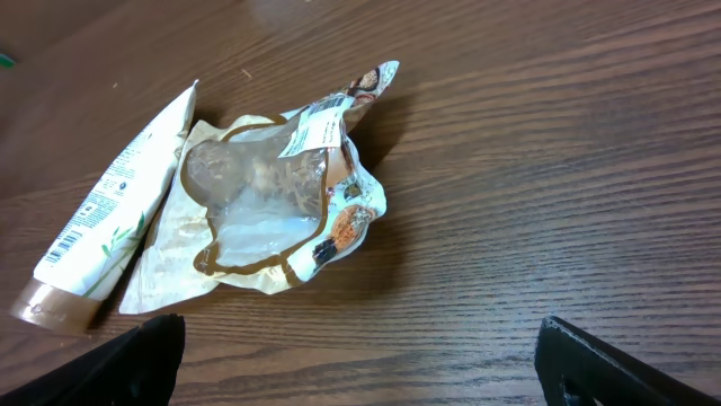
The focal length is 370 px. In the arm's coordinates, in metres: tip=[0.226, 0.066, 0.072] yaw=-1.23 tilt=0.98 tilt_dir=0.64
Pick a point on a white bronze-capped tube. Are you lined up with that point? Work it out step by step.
White bronze-capped tube: at (113, 214)
Where the gripper would land if lowered vertically: (434, 361)
Offset right in the picture: about -0.229 m
Offset up in the picture: about 0.103 m
Picture right, in the arm's axes = (cos(yaw), sin(yaw)) = (cos(-1.23), sin(-1.23)) = (0.334, -0.942)
Picture up, in the arm's axes = (-sin(yaw), cos(yaw)) = (0.942, 0.334)
Move = offset right * picture right + offset up * picture up = -0.229 * (0.334, -0.942) + 0.103 * (0.942, 0.334) = (0.021, 0.250) m
Goal = tip + move = (0.226, 0.066) + (0.021, 0.250) = (0.247, 0.316) m
Length of the move = sqrt(0.021^2 + 0.250^2) = 0.251 m
Lined up (within 0.02 m)? 0.251 >= 0.02, so no
